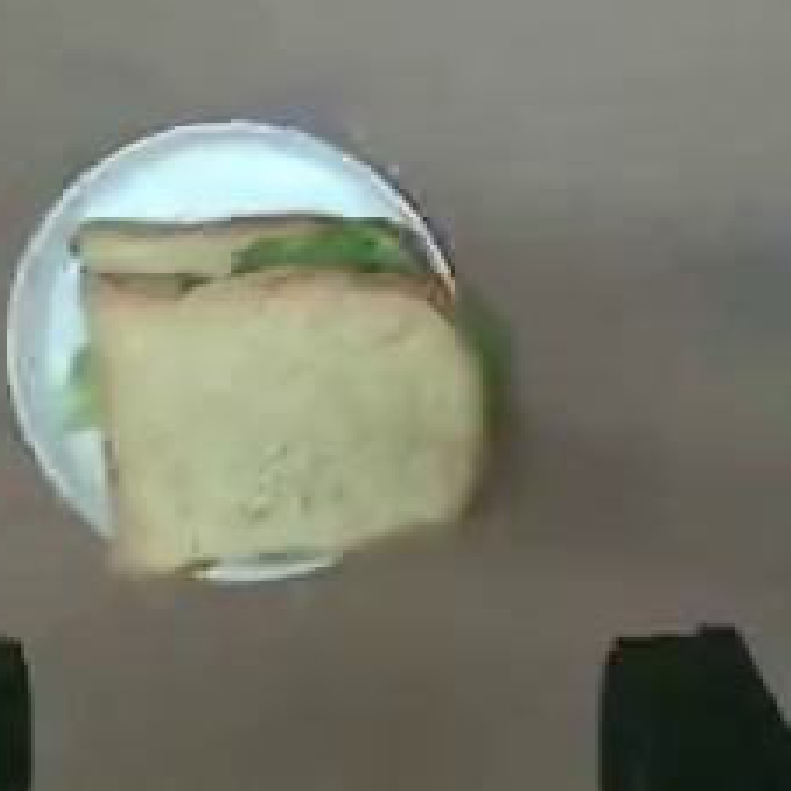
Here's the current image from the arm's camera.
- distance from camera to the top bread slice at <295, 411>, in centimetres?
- 50 cm
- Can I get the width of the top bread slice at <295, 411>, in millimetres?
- 141 mm
